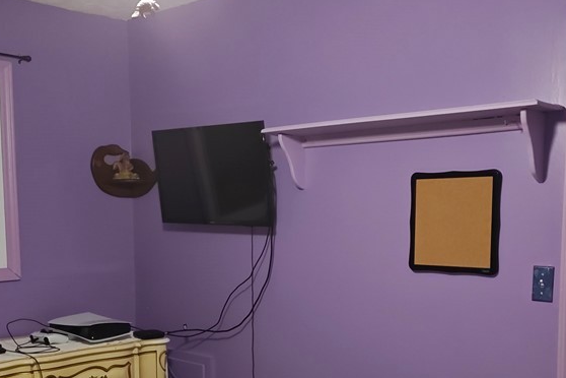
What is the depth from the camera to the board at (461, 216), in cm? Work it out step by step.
Opposite edges: (457, 171), (457, 274)
Physical size across the line of sight ~ 36.1 cm
Size in pixels = 274 - 171 = 103 px
Focal length ~ 750 px
Distance from the camera = focal length * physical size / size in pixels = 750 * 36.1 / 103 = 262.9 cm
